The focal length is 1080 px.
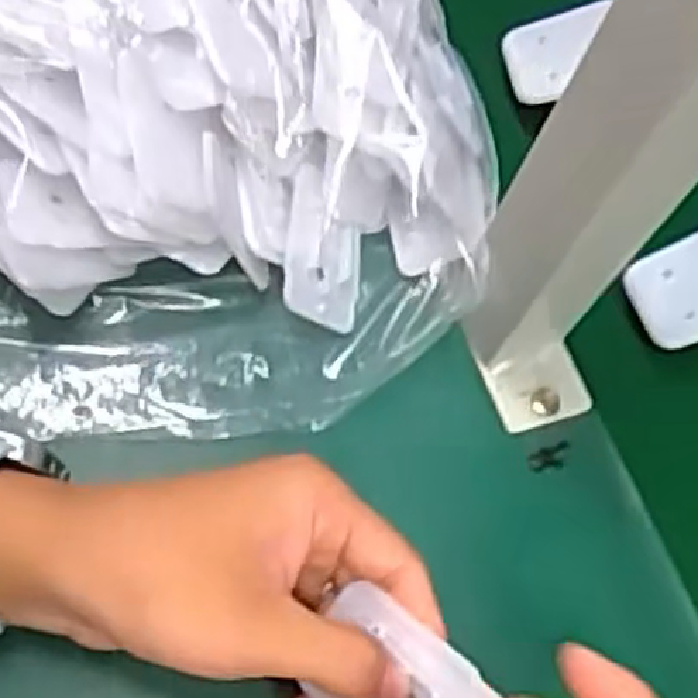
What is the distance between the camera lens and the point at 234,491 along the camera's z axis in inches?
13.88

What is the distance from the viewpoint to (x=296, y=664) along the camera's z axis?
32.9cm

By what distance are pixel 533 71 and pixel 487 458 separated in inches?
7.56

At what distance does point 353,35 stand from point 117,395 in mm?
174

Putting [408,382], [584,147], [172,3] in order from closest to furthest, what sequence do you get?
[584,147] → [172,3] → [408,382]

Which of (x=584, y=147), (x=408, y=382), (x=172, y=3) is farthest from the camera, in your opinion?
(x=408, y=382)

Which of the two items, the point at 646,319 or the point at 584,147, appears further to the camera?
the point at 646,319

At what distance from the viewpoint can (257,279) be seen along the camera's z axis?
1.499ft

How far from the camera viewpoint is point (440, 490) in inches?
17.60

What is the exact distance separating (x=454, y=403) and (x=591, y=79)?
6.90 inches

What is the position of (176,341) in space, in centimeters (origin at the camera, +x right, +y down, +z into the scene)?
(-7.3, -0.3, 45.6)

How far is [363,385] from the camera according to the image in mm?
457

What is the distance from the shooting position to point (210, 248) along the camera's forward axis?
0.44 metres

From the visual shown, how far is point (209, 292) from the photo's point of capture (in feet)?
1.53

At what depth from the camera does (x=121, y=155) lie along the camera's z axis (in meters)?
0.42

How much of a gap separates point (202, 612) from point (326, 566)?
51 mm

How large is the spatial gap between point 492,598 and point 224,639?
0.463 ft

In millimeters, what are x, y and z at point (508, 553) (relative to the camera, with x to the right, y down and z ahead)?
(63, 81, 441)

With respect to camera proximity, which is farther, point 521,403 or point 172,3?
point 521,403

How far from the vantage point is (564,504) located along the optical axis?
0.45m

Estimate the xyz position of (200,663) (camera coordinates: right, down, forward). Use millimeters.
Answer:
(-46, 97, 333)

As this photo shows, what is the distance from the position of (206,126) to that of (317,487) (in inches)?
6.41
